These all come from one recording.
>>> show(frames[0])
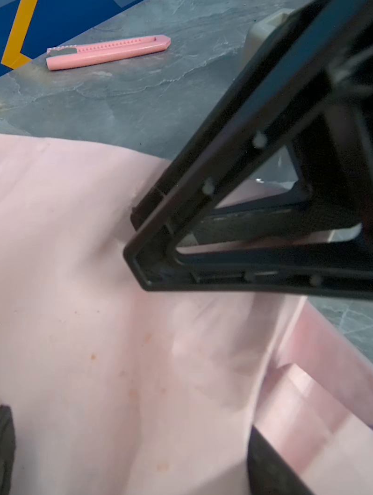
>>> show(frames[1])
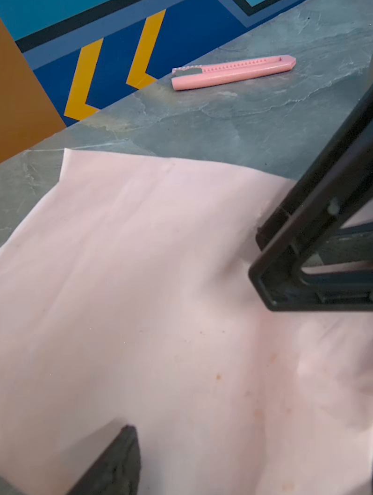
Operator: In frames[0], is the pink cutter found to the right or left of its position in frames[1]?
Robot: left
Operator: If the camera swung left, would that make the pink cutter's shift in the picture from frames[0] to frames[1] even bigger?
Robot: yes
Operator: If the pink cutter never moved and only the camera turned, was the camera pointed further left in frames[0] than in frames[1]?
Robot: no
